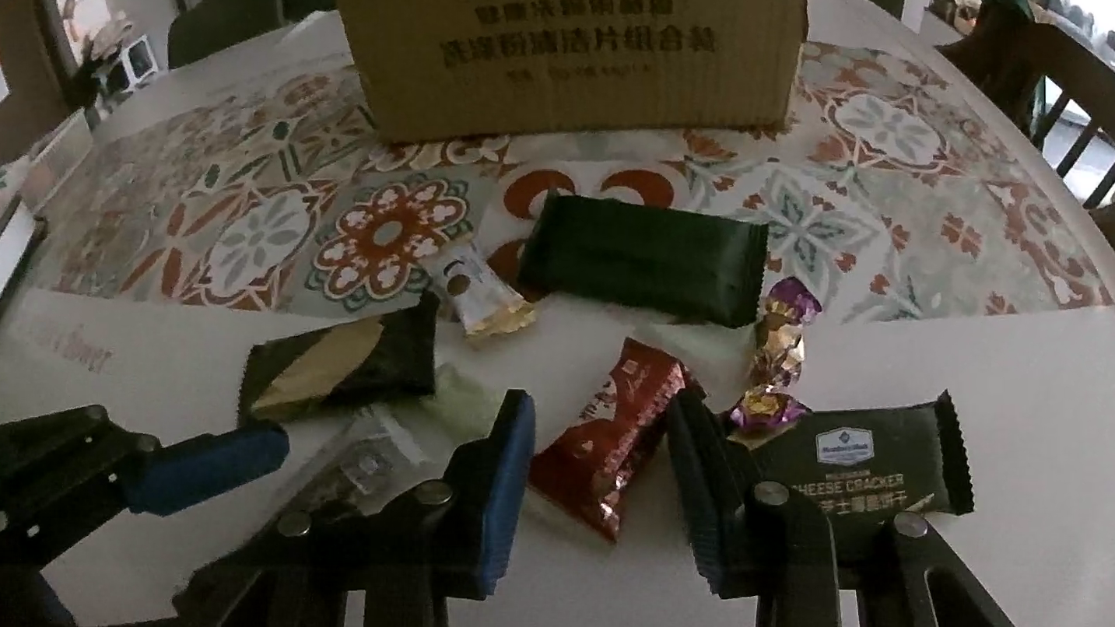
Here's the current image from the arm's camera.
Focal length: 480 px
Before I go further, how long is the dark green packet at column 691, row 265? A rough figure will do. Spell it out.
nine centimetres
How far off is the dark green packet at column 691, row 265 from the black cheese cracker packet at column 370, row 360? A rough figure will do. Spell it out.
eleven centimetres
